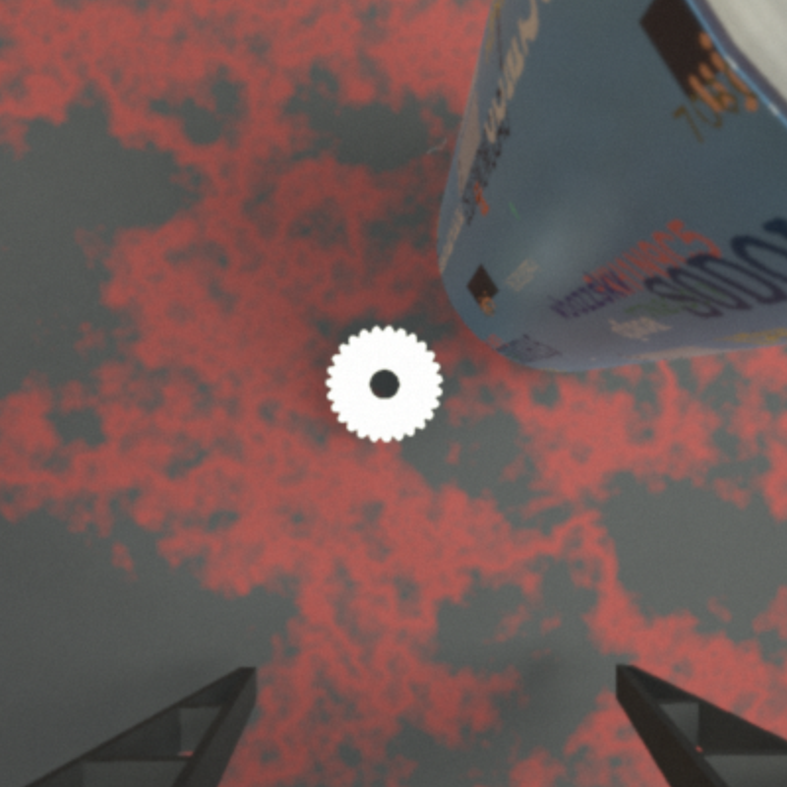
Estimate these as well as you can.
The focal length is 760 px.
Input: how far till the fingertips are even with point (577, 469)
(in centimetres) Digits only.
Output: 2.2
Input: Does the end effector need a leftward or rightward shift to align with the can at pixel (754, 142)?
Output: right
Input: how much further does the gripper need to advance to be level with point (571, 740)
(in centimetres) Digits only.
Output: 2.1
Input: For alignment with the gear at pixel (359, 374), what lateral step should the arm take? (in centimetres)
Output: left: 1.5
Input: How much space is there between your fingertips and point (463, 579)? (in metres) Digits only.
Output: 0.026
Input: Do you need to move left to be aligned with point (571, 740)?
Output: nope
